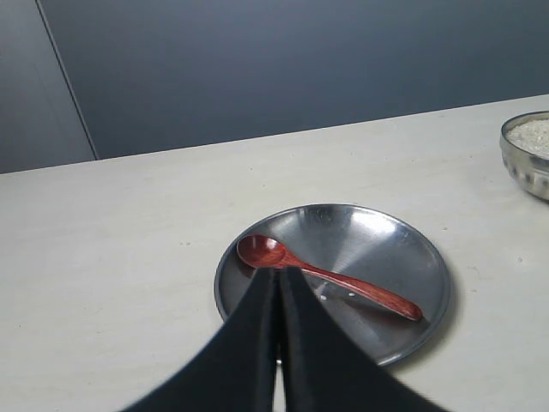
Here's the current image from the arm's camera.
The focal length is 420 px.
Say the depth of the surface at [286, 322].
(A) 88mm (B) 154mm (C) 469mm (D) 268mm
(A) 88mm
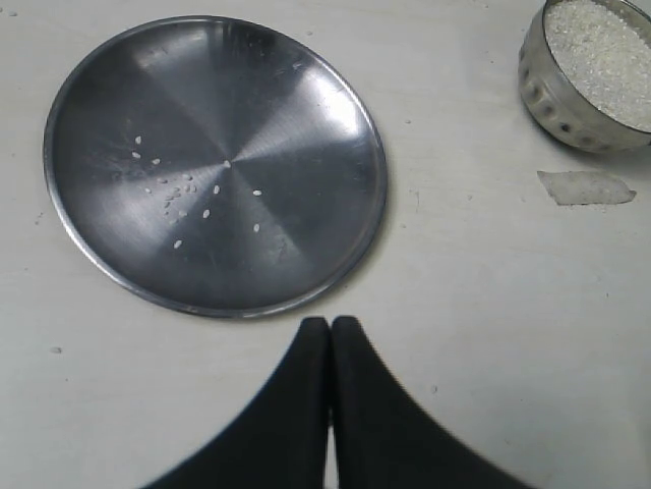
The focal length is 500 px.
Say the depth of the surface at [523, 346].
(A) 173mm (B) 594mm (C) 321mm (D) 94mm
(C) 321mm
